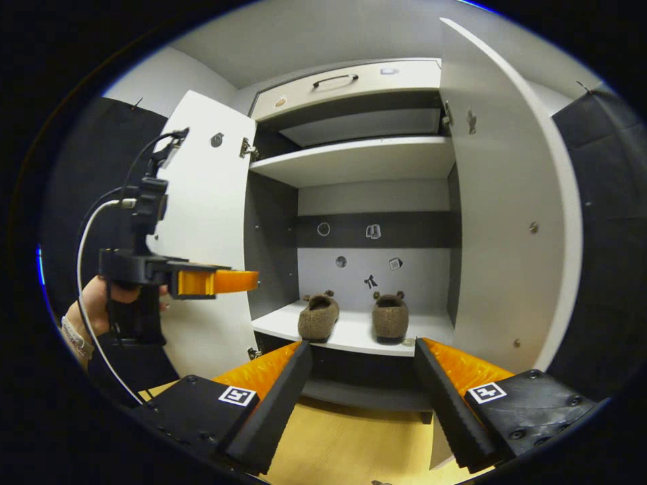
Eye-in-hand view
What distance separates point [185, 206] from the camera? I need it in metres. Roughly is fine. 0.35m.
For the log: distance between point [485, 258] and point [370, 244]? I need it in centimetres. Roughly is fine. 45cm.
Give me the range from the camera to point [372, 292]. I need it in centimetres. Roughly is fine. 64cm.
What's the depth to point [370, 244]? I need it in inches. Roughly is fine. 25in.
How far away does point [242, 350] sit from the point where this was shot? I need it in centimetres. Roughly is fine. 44cm.
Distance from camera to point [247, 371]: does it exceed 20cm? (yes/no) No.
